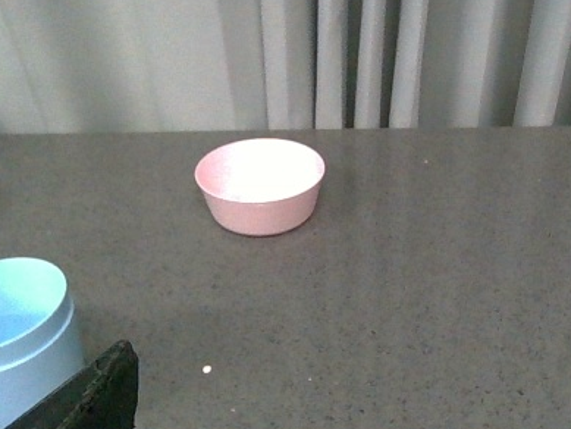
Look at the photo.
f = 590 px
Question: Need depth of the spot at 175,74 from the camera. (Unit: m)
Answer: 0.70m.

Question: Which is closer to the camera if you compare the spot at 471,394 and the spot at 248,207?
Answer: The spot at 471,394.

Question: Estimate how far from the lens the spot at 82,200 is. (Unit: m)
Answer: 0.60m.

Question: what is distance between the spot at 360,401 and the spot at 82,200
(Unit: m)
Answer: 0.37m.

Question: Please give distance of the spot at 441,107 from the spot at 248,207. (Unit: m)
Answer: 0.34m.

